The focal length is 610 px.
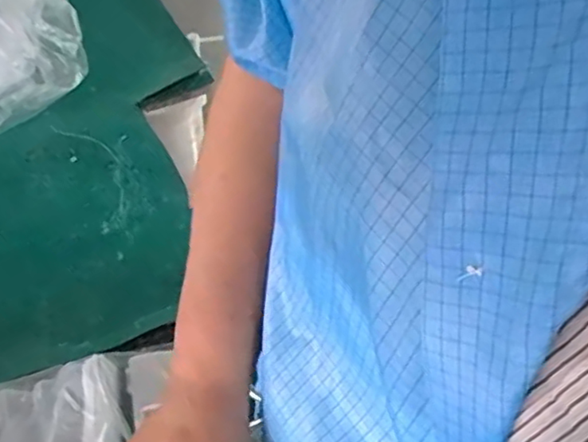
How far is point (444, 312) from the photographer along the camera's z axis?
0.173 metres

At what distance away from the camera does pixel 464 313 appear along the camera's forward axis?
168 mm

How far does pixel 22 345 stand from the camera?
48.3 centimetres

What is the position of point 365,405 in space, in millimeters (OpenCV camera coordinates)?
(28, 74, 247)

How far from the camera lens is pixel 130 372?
1.507 feet

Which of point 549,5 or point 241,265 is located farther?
point 241,265

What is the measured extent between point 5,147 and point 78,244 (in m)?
0.151

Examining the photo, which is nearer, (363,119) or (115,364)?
(363,119)

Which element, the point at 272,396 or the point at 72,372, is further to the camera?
the point at 72,372

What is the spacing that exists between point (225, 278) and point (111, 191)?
1.139 ft

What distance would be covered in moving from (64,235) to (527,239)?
49.0 centimetres

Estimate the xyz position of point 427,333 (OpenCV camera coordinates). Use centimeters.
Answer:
(3.8, 3.2, 17.9)

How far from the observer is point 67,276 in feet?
1.763

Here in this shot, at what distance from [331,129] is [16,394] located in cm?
36.2

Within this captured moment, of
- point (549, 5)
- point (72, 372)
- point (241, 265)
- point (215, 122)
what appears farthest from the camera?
point (72, 372)

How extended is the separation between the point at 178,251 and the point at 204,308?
10.77 inches

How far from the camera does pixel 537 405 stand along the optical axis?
0.154 meters

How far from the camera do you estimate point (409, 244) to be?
0.181m

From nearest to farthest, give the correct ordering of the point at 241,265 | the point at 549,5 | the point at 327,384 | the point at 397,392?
the point at 549,5
the point at 397,392
the point at 327,384
the point at 241,265

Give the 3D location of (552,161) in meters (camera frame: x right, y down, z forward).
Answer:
(0.060, -0.014, 0.149)

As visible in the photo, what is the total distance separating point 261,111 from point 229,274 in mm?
93

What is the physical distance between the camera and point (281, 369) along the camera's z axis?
10.69 inches

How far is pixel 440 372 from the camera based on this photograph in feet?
0.584
